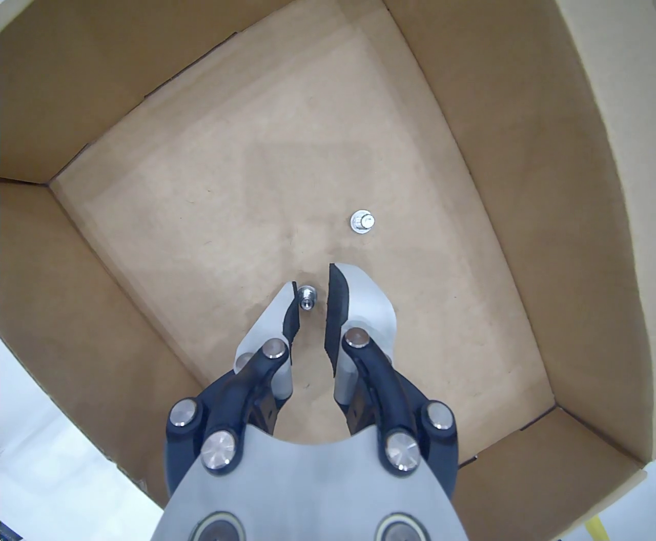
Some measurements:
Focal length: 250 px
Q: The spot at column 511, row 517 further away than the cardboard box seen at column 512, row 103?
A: Yes
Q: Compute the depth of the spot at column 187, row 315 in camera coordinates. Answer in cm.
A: 14.8 cm from the camera.
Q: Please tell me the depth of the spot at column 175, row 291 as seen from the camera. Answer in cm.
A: The camera is 14.5 cm from the spot at column 175, row 291.
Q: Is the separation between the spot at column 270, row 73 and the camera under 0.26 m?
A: Yes
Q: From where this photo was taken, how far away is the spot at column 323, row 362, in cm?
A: Estimated at 16.0 cm.
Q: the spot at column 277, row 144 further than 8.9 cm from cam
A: Yes
